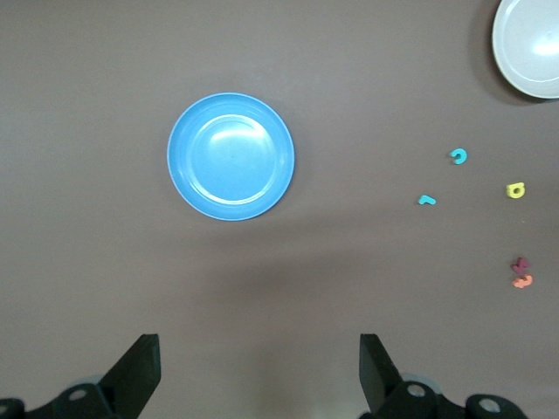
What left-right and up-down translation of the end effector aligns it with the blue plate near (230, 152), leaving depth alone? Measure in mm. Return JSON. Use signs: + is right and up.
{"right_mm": -74, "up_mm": 126}

